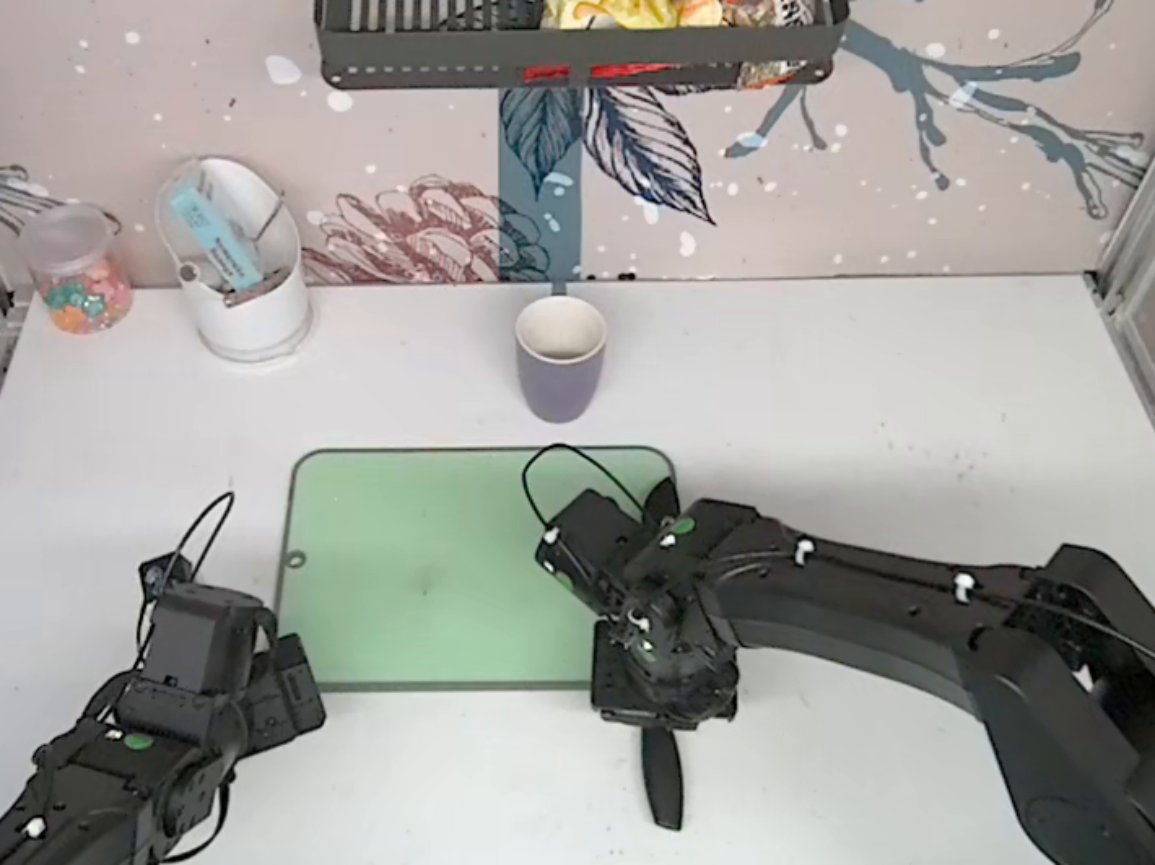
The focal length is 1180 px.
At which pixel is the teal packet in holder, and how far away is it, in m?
(230, 252), 1.061 m
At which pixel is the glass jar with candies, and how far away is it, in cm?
(80, 260), 114.8 cm
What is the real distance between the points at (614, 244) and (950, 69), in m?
0.364
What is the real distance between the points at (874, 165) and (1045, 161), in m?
0.169
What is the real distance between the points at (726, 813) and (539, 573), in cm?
24.1
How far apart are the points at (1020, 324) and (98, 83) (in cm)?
93.3
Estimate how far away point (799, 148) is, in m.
1.178
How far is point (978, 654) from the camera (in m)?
0.524
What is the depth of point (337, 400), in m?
1.136
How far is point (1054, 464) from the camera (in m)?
1.084
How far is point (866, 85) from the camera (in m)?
1.117
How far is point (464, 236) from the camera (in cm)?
124.0
